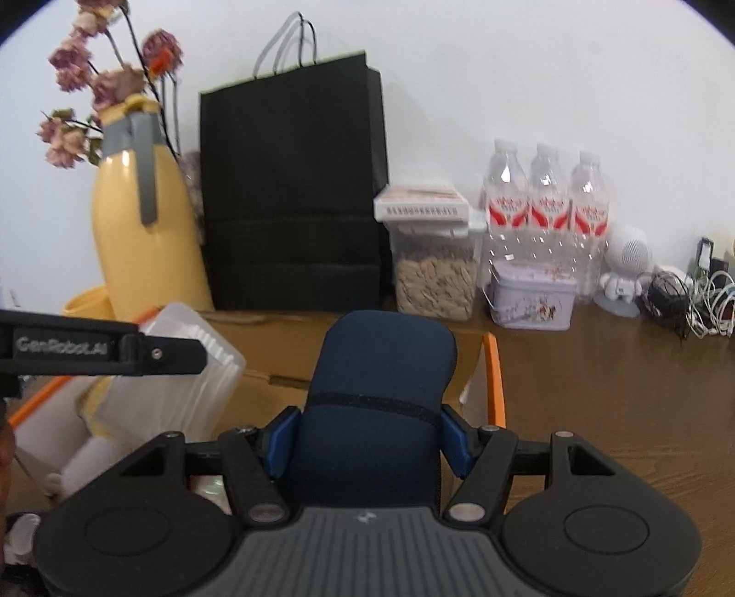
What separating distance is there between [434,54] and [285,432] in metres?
0.509

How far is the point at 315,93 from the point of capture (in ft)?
1.070

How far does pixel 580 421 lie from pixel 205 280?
0.453m

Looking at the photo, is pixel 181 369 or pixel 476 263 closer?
pixel 181 369

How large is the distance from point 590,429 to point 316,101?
17.23 inches

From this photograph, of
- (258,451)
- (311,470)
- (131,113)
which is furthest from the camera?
(131,113)

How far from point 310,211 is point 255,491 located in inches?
15.15

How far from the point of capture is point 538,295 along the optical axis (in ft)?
1.191

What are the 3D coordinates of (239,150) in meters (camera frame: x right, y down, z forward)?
(-0.169, -0.238, 0.382)

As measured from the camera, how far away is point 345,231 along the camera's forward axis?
1.310 feet

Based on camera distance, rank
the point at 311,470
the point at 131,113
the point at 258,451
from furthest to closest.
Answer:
the point at 131,113
the point at 311,470
the point at 258,451

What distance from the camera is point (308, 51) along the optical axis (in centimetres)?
38.3

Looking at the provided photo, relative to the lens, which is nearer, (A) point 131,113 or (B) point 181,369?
(B) point 181,369

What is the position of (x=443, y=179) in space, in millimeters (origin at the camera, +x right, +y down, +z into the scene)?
(108, -219, 452)

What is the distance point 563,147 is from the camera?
381mm

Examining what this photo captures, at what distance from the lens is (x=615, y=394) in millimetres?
263

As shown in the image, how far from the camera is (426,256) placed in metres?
0.382

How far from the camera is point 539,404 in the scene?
26.6cm

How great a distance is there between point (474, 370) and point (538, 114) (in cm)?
39.3

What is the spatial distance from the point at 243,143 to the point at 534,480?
0.478m

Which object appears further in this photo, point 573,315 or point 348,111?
point 573,315

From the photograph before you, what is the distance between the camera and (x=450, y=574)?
1.60 inches

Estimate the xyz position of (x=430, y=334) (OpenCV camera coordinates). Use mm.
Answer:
(27, 1, 148)
